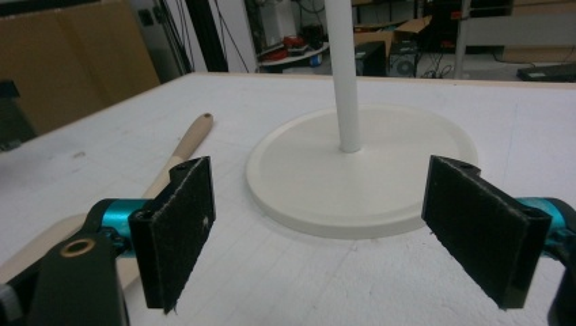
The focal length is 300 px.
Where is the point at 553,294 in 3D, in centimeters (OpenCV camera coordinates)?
(13.6, 6.7, 15.0)

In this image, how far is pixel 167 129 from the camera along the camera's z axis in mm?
447

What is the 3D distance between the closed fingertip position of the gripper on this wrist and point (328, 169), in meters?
0.150

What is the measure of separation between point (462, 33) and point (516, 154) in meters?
1.762

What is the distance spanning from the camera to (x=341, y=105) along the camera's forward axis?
0.831 ft

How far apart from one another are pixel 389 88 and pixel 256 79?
0.277 metres

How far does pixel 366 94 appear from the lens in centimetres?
41.9

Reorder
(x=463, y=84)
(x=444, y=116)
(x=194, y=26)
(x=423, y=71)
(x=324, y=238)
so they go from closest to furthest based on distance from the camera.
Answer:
1. (x=324, y=238)
2. (x=444, y=116)
3. (x=463, y=84)
4. (x=194, y=26)
5. (x=423, y=71)

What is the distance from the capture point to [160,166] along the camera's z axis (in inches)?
13.81

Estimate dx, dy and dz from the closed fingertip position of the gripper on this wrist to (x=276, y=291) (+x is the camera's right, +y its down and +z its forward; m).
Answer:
(-0.016, 0.073, 0.068)

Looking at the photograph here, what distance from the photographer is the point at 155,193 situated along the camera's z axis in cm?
28.7

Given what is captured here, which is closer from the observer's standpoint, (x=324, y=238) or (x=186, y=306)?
(x=186, y=306)

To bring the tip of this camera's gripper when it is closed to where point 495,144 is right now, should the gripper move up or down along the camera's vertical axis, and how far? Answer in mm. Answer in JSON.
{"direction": "up", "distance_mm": 23}

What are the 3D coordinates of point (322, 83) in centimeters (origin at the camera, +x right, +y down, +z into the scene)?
(5.8, -13.2, 49.3)

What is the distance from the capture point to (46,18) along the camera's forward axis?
1528 millimetres

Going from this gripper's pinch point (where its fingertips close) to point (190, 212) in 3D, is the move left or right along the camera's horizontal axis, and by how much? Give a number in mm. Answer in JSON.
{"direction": "left", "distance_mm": 36}

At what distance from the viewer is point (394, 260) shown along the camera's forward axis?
0.605 ft

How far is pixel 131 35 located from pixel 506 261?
2174 mm

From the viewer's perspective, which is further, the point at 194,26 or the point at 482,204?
the point at 194,26

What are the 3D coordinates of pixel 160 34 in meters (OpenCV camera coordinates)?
(-0.912, -0.921, 2.114)

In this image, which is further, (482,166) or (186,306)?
(482,166)

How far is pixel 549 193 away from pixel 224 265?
23.3cm

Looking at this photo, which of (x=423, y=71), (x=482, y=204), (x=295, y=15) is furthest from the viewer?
(x=295, y=15)

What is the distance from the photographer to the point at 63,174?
0.384 m

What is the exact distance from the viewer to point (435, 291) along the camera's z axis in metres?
0.163

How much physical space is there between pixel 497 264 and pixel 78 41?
2.105 meters

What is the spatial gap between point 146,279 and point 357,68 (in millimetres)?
1733
